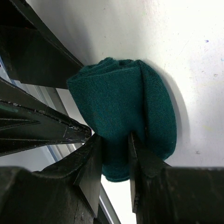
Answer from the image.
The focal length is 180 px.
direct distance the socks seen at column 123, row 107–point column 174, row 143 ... 2 inches
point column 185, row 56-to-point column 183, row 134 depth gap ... 1 inch
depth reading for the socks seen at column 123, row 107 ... 5 inches
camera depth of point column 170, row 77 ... 5 inches
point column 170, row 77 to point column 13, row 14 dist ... 4 inches
